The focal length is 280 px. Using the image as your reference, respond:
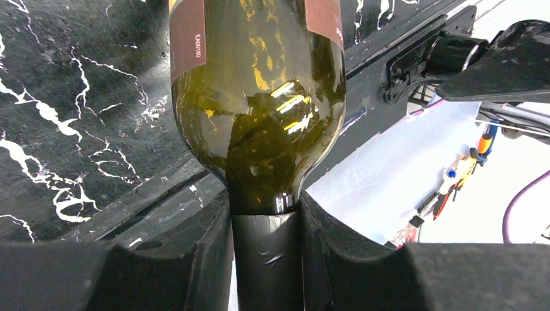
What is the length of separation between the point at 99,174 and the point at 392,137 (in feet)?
1.404

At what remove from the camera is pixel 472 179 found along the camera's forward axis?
831mm

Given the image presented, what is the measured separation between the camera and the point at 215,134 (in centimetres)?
9.7

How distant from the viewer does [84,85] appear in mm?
193

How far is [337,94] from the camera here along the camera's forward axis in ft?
0.345

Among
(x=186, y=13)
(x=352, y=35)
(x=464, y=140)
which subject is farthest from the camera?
(x=464, y=140)

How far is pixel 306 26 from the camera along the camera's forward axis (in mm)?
94

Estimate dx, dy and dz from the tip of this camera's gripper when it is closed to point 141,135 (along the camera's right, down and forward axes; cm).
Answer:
(-10.5, -3.7, 8.3)

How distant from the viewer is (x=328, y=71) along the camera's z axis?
100mm

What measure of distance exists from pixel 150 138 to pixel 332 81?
18.4 centimetres

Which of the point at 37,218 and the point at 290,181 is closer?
the point at 290,181

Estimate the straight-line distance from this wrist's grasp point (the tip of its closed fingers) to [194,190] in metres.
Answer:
0.164

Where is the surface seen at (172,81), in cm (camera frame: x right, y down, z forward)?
(-3.7, -2.9, 10.5)

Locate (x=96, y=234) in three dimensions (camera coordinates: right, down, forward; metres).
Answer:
(-0.158, 0.070, 0.254)

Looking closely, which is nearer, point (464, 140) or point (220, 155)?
point (220, 155)

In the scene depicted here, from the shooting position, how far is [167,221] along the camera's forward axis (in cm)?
29.2

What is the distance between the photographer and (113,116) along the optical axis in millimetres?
213

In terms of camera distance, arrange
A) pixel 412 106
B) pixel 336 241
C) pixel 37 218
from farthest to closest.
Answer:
pixel 412 106 → pixel 37 218 → pixel 336 241

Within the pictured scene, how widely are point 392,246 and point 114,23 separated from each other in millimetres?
732

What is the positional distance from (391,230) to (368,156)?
0.321m

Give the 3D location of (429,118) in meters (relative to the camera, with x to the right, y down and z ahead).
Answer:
(0.299, -0.075, 0.523)

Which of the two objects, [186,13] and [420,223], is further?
[420,223]

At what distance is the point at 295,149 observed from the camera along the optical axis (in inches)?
3.95

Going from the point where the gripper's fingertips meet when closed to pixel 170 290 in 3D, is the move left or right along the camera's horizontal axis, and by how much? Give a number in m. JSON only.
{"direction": "left", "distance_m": 0.016}

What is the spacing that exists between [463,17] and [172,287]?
0.545m

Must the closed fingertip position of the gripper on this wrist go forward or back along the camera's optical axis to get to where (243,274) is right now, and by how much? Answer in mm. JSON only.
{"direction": "back", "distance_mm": 42}

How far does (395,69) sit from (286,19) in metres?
0.345
